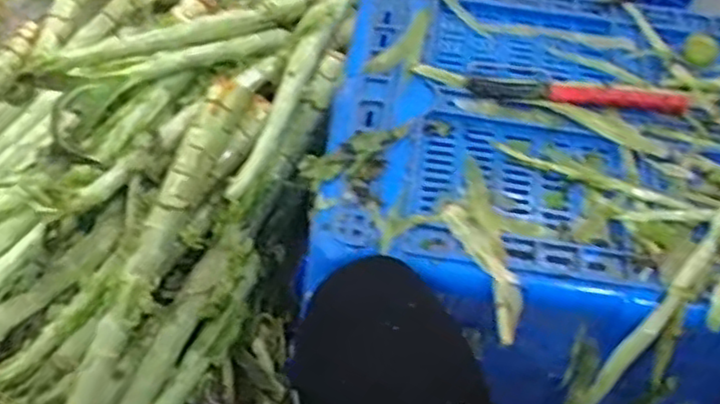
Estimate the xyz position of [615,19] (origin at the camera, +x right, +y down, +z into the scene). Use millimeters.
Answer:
(286, -204, 802)

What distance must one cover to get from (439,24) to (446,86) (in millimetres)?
102

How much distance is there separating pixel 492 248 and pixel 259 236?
411mm

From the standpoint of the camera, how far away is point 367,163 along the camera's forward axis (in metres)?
0.675

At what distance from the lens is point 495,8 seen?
0.799m

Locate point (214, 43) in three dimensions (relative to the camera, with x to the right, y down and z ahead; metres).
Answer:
(-0.202, -0.220, 0.994)

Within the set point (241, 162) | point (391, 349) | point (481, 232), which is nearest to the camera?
point (391, 349)

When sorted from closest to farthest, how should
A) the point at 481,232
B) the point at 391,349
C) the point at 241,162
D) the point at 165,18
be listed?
1. the point at 391,349
2. the point at 481,232
3. the point at 241,162
4. the point at 165,18

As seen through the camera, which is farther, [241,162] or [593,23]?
[241,162]

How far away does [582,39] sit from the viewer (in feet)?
2.582

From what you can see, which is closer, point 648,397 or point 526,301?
point 526,301

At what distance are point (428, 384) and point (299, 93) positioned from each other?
47.9 centimetres

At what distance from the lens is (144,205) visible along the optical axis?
0.873m

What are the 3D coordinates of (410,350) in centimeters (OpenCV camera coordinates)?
(3.9, 11.6, 55.7)

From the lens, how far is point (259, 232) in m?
0.951

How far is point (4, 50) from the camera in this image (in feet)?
3.802

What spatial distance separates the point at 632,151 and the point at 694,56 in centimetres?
16.4

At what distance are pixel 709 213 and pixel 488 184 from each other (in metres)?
0.208

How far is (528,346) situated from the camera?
2.283 ft

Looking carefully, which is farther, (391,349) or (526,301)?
(526,301)

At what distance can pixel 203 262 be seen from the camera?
2.926ft

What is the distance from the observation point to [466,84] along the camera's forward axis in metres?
0.738

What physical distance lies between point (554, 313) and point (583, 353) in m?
0.076
